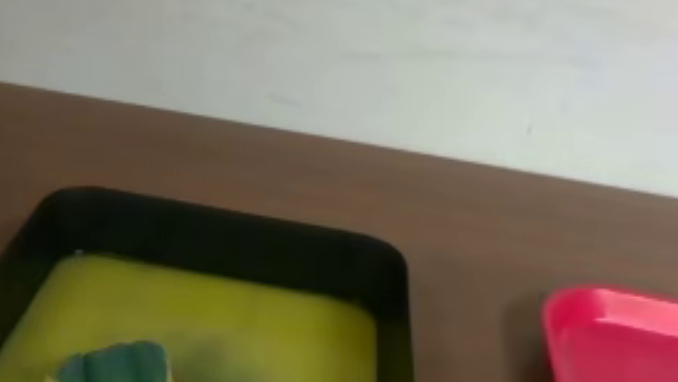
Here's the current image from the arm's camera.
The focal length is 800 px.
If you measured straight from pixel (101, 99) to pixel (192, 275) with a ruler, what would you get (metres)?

About 0.247 metres, straight-line.

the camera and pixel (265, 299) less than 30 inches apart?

Yes

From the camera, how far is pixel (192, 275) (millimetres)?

Pixel (192, 275) sits about 421 millimetres away.

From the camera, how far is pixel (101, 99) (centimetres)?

Roughly 61.0 centimetres.

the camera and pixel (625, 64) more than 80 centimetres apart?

No

